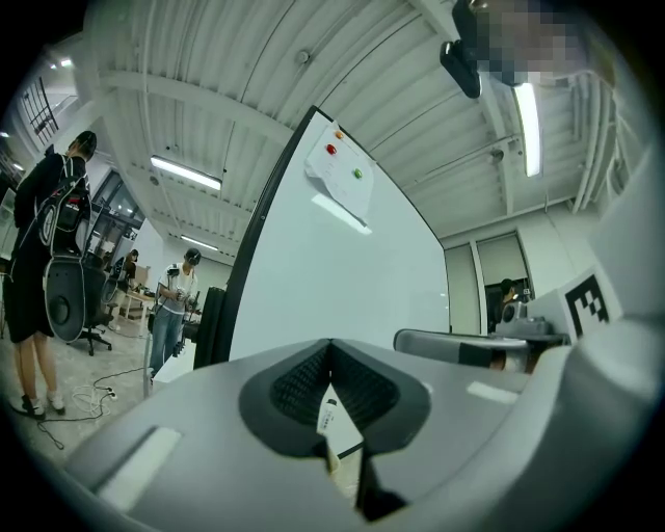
### Is point (402,163) set back farther from the camera than point (202,338)? (Y/N)
Y

### Along the viewing direction, how far away is point (221,202) in mm?
The depth is 2421 millimetres.

### Is it point (336,337) or point (216,307) that's farther from the camera?
It would be point (336,337).

### I need to know: is point (214,212) over 1000 millimetres from the camera? (Y/N)
Y

### Depth to point (340,384), please. Measure in mm.
It's 95 millimetres away.

### Now find how far point (214,212) is from point (336,337). Measure in mm.
It comes to 3602 millimetres.

